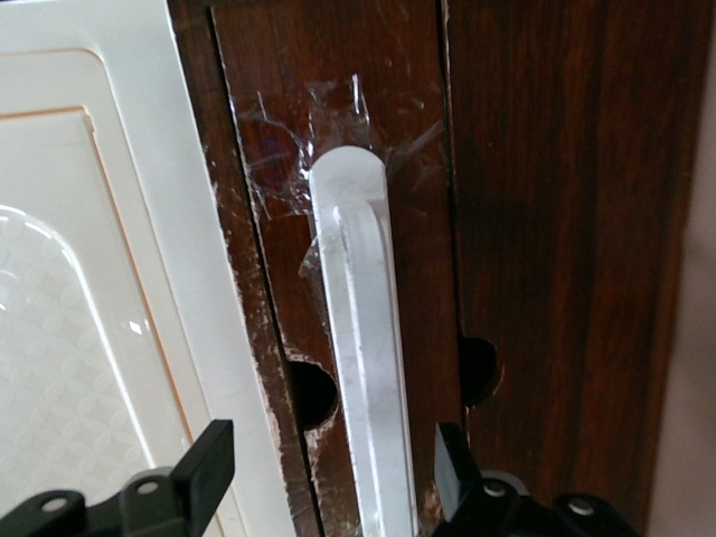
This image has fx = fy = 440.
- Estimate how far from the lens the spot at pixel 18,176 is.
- ~6.5in
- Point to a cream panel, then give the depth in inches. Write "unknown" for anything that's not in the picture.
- 102,280, 7.2in
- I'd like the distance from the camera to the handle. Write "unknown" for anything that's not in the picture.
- ~7.2in
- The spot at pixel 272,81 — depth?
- ~6.1in
